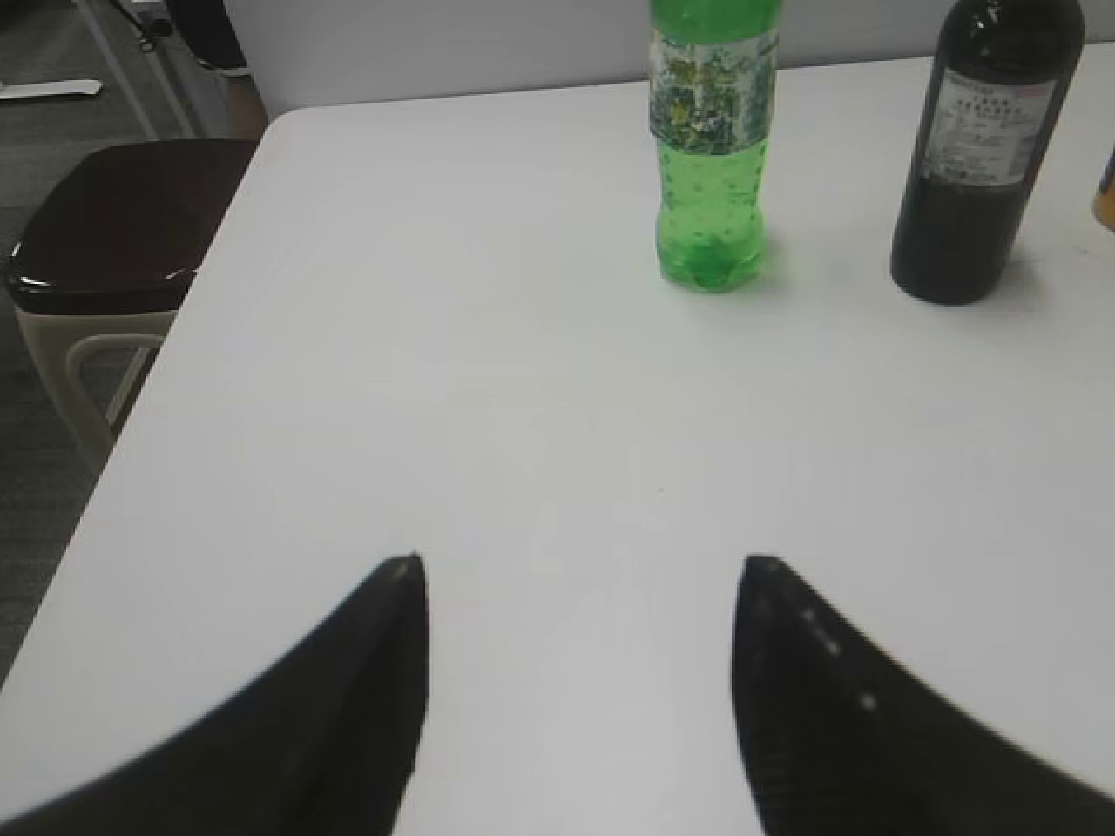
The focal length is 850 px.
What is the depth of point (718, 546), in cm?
34.9
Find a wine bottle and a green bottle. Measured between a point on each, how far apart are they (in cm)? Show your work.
Wine bottle: at (1007, 53), depth ≈ 33.8 cm
Green bottle: at (715, 47), depth ≈ 35.3 cm
Gap across the image ≈ 11.2 cm
Depth gap = 35.3 - 33.8 = 1.5 cm
Straight-line distance = √(gap across the image² + depth gap²) = √(11.2² + 1.5²) = 11.3 cm
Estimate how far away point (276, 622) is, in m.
0.34
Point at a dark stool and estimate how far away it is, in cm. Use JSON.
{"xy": [101, 265], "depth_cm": 72.7}
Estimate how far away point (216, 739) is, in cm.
7.3
